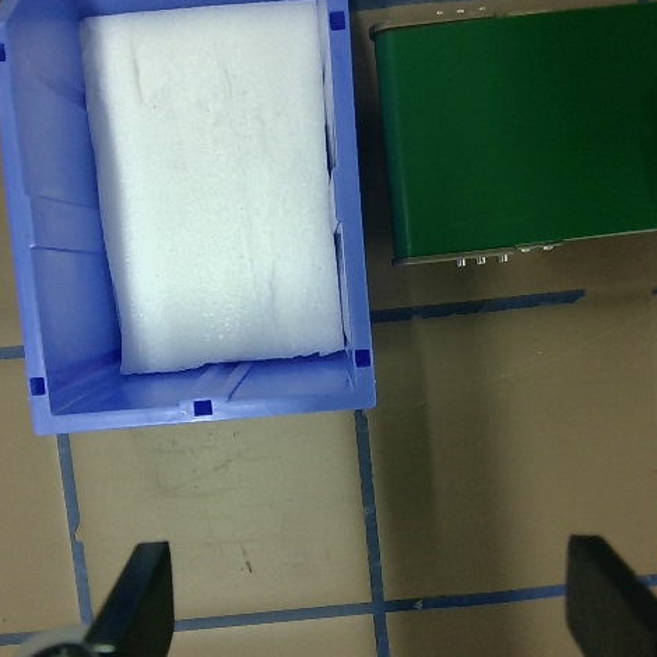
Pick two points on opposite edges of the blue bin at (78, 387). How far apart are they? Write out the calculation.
Actual size ≈ 20.1 cm
Opposite edges: (9, 211), (358, 187)
Apparent size = √((358 − 9)² + (211 − 187)²) = 350 px
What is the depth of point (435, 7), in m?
0.493
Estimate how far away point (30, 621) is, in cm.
53.8
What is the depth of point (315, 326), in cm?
48.1
